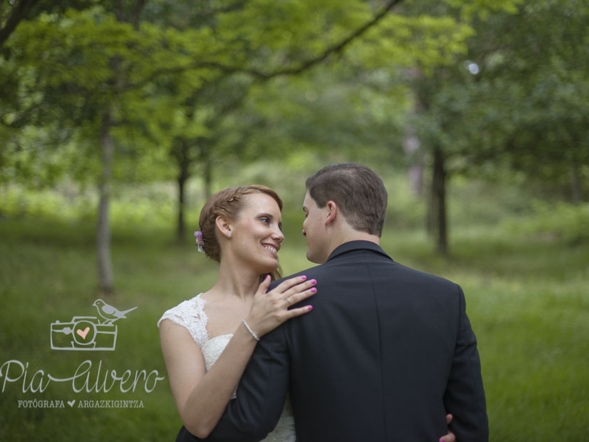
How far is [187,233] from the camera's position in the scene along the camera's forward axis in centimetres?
1624

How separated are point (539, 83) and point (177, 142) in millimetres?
9234

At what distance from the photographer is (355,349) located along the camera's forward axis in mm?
2015

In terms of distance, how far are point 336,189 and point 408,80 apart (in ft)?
39.9

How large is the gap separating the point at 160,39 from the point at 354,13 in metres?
2.87

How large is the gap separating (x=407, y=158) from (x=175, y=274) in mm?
7327

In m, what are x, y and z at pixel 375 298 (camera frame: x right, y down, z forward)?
(0.33, 0.31, 2.03)

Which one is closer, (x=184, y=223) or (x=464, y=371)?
(x=464, y=371)

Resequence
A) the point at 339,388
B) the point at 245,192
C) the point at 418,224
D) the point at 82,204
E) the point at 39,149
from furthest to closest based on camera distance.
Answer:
the point at 418,224, the point at 82,204, the point at 39,149, the point at 245,192, the point at 339,388

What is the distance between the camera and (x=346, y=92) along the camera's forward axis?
16.8 m

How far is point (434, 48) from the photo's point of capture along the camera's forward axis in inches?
337

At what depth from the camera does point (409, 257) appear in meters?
14.5

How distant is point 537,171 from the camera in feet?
41.7

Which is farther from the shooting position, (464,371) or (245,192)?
(245,192)

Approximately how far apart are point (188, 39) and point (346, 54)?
5659mm

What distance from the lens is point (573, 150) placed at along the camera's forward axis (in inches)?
387

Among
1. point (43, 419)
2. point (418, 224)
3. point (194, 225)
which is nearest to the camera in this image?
point (43, 419)

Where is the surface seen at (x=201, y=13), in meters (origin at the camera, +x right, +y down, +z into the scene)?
(-1.73, -3.84, 9.31)

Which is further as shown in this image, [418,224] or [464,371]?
[418,224]

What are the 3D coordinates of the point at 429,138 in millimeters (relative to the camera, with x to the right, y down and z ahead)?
(3328, -2038, 12365)

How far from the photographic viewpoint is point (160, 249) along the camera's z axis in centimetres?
1415

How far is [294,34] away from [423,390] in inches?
262

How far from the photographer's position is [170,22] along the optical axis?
29.7 feet
